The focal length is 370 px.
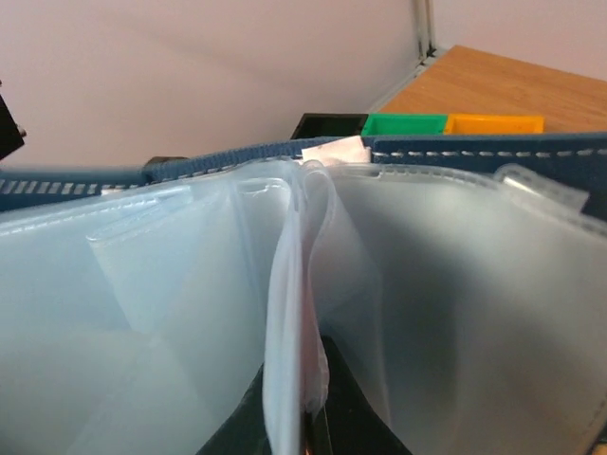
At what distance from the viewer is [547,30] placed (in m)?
0.588

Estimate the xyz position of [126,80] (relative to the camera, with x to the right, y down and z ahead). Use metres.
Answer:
(-0.231, -0.192, 0.489)

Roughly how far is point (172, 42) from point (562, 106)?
587mm

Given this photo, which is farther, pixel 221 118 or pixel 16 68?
pixel 221 118

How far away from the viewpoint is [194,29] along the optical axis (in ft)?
1.667

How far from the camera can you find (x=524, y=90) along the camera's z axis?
61.4 cm

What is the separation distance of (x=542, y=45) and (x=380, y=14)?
0.280 m

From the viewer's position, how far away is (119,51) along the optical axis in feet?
1.536

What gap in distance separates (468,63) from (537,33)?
118 mm

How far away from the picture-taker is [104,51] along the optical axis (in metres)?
0.458

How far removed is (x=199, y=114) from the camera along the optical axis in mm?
576

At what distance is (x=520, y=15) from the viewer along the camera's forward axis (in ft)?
1.990

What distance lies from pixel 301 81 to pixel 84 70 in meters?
0.341

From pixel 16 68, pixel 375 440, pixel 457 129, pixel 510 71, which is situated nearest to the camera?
pixel 375 440

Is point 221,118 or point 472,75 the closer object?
point 221,118

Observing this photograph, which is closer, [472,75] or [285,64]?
[285,64]

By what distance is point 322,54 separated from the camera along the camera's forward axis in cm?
65.6

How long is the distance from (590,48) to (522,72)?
0.096 meters

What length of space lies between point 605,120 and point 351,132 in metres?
0.368

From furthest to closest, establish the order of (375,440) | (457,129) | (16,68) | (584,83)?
(584,83) → (457,129) → (16,68) → (375,440)

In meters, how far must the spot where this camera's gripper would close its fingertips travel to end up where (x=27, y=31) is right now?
0.497

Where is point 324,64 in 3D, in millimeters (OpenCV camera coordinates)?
(43, -287, 668)

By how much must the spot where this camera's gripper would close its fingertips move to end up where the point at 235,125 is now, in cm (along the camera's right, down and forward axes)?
(-11.0, -20.0, 52.8)

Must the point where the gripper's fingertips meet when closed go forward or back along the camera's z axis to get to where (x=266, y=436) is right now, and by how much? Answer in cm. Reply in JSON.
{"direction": "back", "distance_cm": 4.1}

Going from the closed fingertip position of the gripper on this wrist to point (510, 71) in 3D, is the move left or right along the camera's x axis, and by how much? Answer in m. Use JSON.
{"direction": "right", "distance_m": 0.368}

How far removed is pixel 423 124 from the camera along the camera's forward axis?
1.829 ft

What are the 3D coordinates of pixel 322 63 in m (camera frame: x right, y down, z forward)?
(0.039, -0.289, 0.664)
